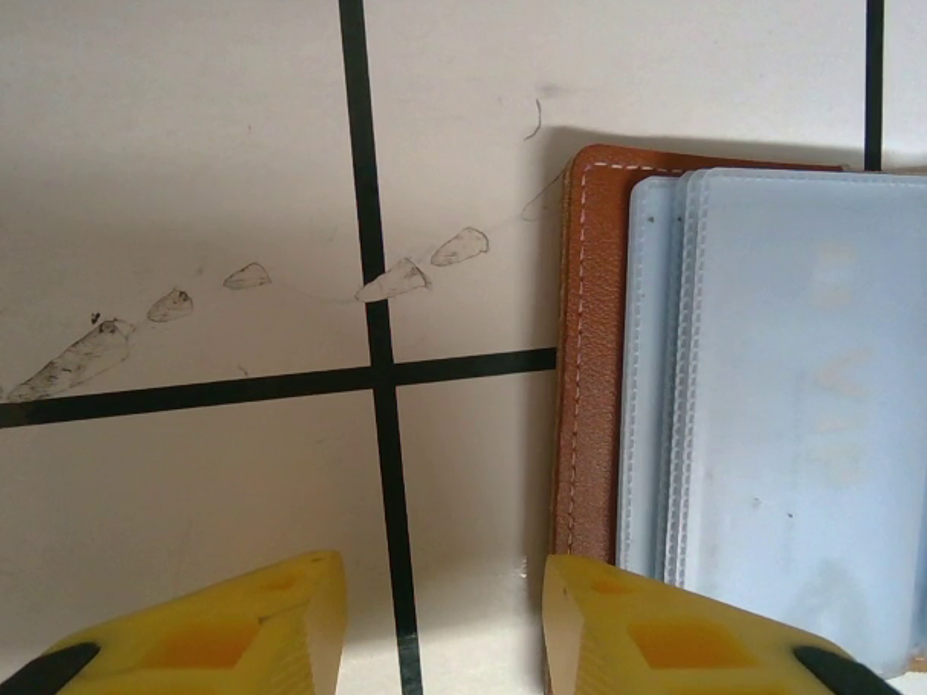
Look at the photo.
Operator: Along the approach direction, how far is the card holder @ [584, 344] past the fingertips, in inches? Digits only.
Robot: 1.1
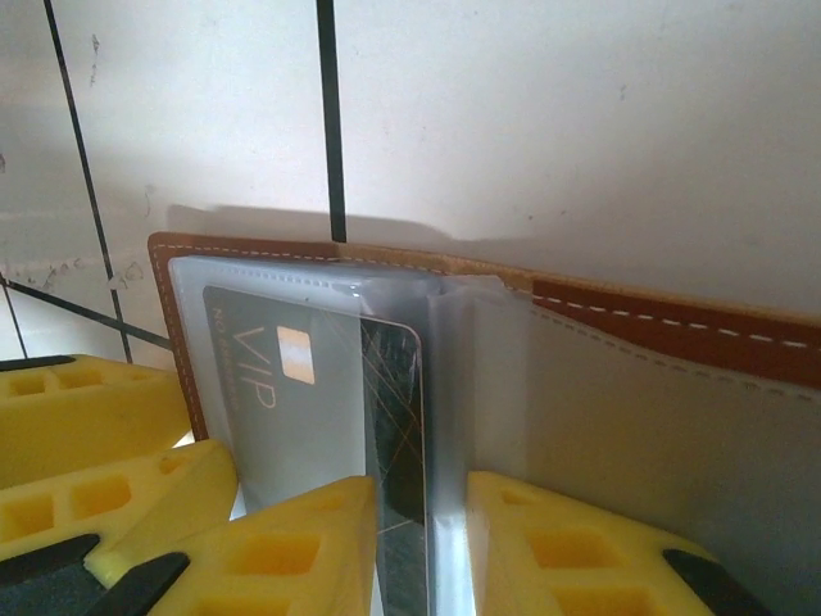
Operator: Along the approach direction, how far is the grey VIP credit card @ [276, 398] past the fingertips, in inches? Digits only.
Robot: 0.9
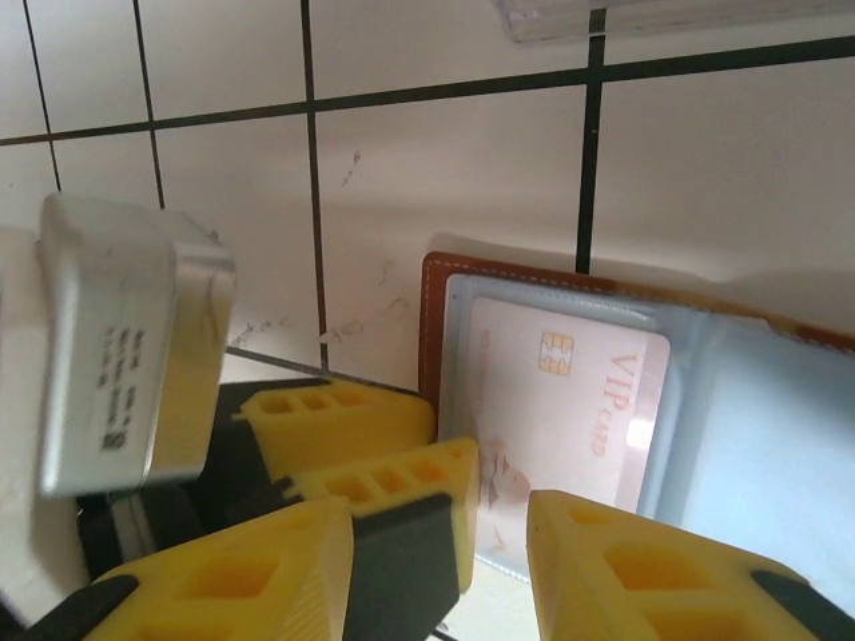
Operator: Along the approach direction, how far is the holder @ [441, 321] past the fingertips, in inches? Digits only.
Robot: 3.5
